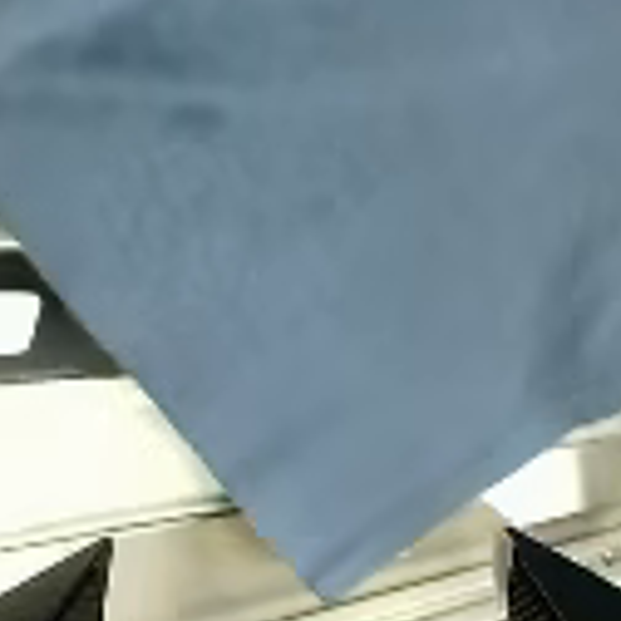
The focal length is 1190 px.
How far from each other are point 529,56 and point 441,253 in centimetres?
4.5

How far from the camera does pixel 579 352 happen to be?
29.2 centimetres

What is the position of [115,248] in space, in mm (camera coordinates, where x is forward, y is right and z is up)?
(192, -31, 10)

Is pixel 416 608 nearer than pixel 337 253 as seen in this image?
No

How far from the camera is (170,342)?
0.21 m

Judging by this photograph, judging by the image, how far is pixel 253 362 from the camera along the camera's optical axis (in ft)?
0.76

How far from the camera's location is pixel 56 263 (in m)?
0.19

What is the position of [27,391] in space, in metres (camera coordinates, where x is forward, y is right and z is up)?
(0.220, -0.053, -0.015)

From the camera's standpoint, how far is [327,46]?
0.19 meters

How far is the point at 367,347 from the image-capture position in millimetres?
249

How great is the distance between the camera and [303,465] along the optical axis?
0.26 m

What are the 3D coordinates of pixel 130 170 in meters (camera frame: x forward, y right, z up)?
(0.183, -0.028, 0.021)

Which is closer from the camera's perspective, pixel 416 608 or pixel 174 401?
pixel 174 401

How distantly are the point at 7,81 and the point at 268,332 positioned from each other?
0.08 meters

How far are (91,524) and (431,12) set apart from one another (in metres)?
0.13

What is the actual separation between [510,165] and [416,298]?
1.32 inches

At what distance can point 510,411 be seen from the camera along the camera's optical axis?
0.970 ft

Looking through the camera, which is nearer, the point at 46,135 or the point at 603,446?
the point at 46,135

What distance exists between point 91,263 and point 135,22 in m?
0.04

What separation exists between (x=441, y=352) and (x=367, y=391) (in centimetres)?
1.9

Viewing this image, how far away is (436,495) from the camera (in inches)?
11.89
